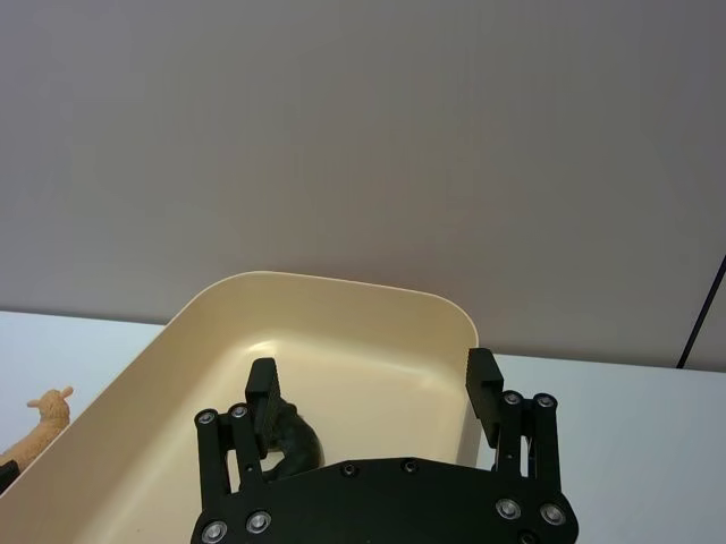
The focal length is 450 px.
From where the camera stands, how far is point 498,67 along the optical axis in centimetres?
24.7

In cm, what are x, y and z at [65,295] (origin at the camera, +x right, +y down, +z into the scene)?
(-34.0, 2.6, 50.9)

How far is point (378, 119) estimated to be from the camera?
284 millimetres

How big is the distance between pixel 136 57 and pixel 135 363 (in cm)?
21.8

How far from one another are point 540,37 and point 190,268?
345mm

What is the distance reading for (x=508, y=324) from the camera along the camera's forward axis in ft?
1.24

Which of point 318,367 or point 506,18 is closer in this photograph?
point 506,18

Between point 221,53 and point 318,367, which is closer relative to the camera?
point 221,53

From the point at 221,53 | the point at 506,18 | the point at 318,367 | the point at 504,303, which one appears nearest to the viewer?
the point at 506,18

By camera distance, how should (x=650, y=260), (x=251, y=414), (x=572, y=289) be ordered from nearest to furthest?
(x=251, y=414) → (x=650, y=260) → (x=572, y=289)

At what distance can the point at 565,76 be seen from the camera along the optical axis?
24.2cm

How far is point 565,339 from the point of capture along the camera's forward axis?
37.3cm

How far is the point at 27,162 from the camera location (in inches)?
15.08

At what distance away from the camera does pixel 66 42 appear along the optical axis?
0.30 meters

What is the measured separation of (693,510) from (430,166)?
0.919 feet

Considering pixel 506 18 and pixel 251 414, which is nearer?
pixel 251 414

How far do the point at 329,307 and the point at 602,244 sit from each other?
220 mm

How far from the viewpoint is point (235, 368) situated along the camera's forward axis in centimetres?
42.2

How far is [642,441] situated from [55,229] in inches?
21.41

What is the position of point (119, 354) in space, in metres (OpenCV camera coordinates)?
(-0.255, 0.086, 0.468)

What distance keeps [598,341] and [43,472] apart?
412mm

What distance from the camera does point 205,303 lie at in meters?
0.40

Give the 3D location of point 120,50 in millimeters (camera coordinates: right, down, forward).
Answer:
(-160, -148, 294)
